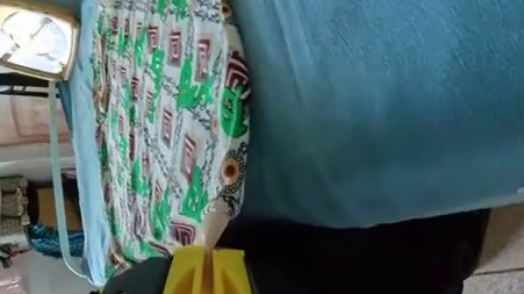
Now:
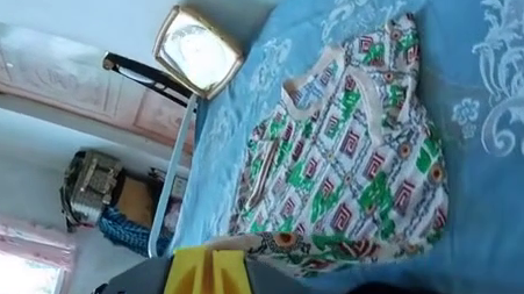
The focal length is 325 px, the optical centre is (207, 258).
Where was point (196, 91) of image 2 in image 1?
[51, 77]
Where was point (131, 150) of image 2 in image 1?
[30, 161]
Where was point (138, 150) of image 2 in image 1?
[37, 158]
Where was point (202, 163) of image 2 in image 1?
[80, 147]
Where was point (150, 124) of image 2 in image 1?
[32, 128]
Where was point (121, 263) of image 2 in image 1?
[71, 273]
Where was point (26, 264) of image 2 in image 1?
out of view
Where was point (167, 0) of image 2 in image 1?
out of view
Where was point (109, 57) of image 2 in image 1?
out of view
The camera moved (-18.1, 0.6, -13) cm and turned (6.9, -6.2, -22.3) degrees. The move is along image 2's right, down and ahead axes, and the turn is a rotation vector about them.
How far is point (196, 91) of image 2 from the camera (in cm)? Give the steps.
In image 1: (51, 77)
Lens distortion: too large to triangulate
Depth: about 155.2 cm
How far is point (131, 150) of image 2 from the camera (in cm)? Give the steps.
In image 1: (30, 161)
Lens distortion: too large to triangulate
Depth: about 273.2 cm
